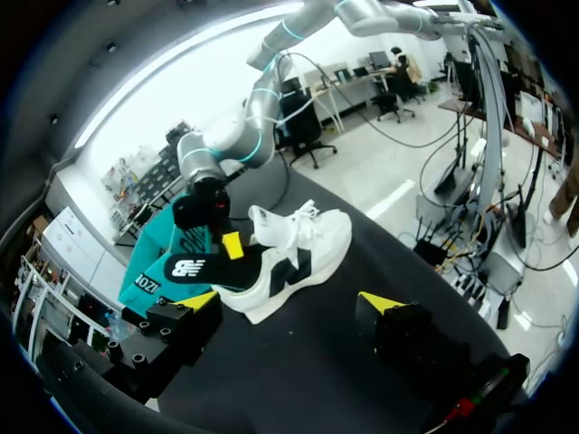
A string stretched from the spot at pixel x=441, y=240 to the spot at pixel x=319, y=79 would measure 3.35 m.
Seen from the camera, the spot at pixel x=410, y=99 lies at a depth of 2.72 m.
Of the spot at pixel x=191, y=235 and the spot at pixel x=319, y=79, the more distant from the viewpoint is the spot at pixel x=319, y=79.
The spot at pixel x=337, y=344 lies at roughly 0.24 m from the camera.
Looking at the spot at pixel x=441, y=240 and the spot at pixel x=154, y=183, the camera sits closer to the spot at pixel x=441, y=240.
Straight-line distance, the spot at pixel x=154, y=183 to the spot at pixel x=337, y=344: 3.06 m.
